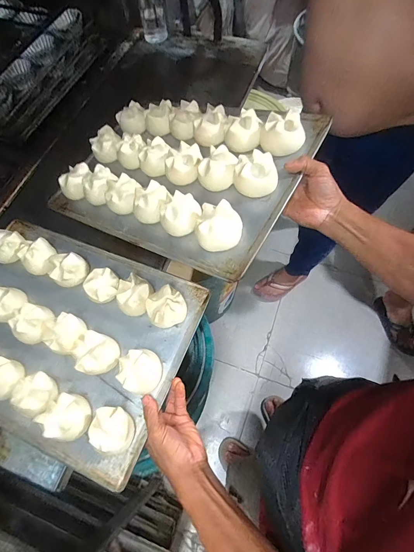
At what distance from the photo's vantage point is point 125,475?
1.395ft

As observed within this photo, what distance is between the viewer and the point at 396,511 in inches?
9.11

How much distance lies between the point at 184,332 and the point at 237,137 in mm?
334

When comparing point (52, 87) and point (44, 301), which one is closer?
point (44, 301)

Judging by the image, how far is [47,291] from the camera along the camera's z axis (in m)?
0.579

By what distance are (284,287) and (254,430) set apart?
0.604m

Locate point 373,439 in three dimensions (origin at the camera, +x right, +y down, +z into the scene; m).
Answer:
(0.167, 0.164, 0.306)

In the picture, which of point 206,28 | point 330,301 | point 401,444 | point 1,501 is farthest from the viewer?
point 206,28

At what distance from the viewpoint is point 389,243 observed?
42.0 cm

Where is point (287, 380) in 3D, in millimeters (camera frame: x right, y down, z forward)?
(332, 428, 1252)

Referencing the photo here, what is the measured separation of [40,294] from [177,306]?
27.9cm

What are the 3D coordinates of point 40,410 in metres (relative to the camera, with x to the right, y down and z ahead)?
(-0.245, 0.198, 0.449)

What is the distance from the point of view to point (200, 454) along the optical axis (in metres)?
0.426

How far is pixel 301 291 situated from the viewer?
4.522ft

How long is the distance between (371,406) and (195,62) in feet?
3.323

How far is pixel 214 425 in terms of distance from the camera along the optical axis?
1201 millimetres

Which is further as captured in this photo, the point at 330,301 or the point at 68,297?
the point at 330,301

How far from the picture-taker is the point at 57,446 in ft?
1.468

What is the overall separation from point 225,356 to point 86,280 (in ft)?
2.905

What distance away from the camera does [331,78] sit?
0.541 m

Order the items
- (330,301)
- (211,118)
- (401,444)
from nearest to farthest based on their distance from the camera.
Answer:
(401,444)
(211,118)
(330,301)

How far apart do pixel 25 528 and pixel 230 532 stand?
47.4 cm

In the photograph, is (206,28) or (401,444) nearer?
(401,444)
